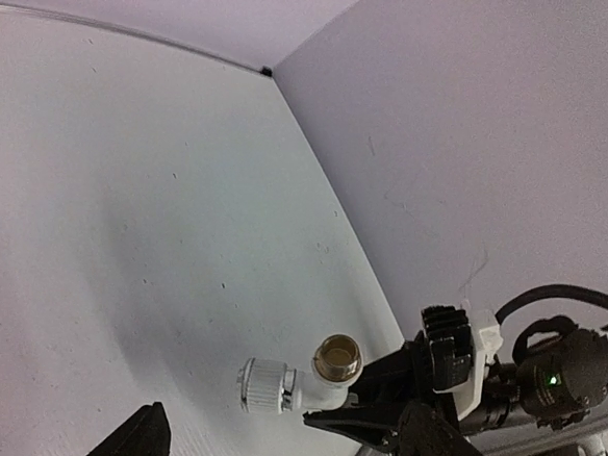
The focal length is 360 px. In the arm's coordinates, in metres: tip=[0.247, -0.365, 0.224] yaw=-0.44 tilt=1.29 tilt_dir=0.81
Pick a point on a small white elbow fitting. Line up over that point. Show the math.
Small white elbow fitting: pixel (273, 387)
Going straight down, the gripper lands at: (74, 437)
Gap right in the image ≈ 0.077 m
Gap up in the image ≈ 0.045 m
Image right, in the arm's axes = (cos(yaw), sin(yaw)) = (cos(-0.44), sin(-0.44)) = (0.905, -0.426)
Image up, in the arm's axes = (-sin(yaw), cos(yaw)) = (0.426, 0.905)
Move = gap right · image right + gap up · image up = 0.077 · (0.905, -0.426) + 0.045 · (0.426, 0.905) = (0.089, 0.008) m
Target = tip + move = (0.247, -0.365) + (0.089, 0.008) = (0.336, -0.357) m
Distance to move = √(0.089² + 0.008²) = 0.089 m
Lined up before the move (within 0.02 m)? 0.089 ≥ 0.02, so no
